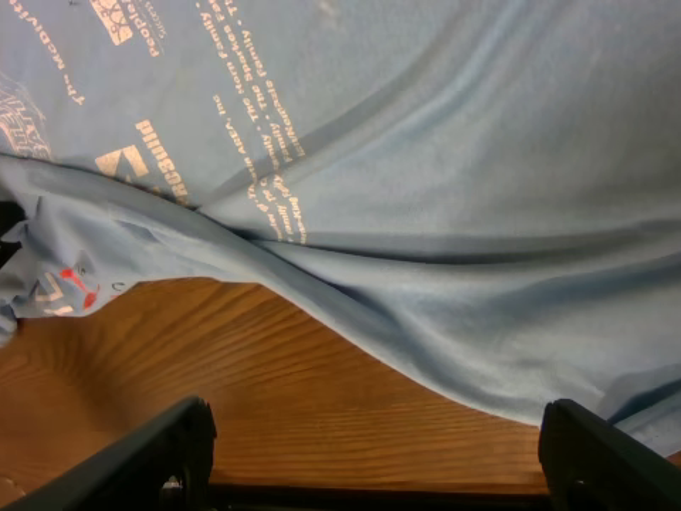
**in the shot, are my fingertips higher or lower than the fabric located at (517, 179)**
lower

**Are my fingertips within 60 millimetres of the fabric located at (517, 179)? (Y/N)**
N

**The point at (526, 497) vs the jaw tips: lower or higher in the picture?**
lower

